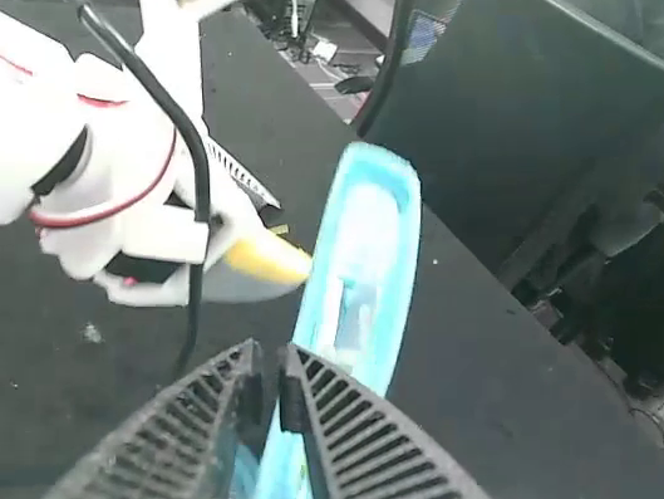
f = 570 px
the depth at point <285, 113>?
593mm
Would you say point <419, 292> is behind point <133, 461>, depth-wise, from the camera's view?
Yes
If I'm looking through this camera, how far away is point <1, 446>?
294mm
Is point <276, 231> more than 240mm from where the picture was taken?
Yes
Tell me the distance from the viewpoint to point <144, 358>.
355mm
Camera-to-point <643, 459> range?
437mm
